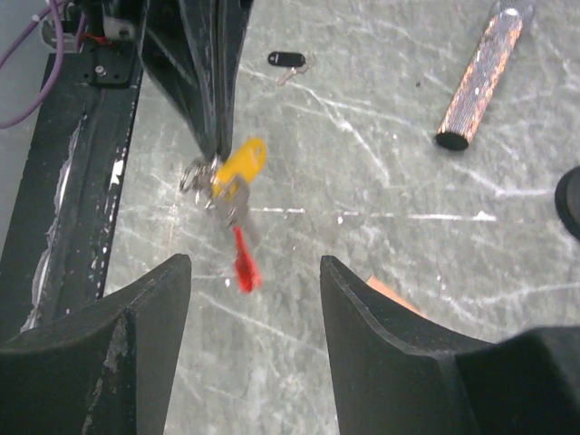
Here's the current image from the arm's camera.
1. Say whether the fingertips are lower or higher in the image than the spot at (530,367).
higher
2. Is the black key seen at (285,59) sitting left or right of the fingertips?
right
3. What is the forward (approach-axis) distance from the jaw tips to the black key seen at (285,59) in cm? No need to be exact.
41 centimeters
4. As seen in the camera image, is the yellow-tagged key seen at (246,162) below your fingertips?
no
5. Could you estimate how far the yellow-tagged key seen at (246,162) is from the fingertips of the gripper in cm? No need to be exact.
9 centimeters
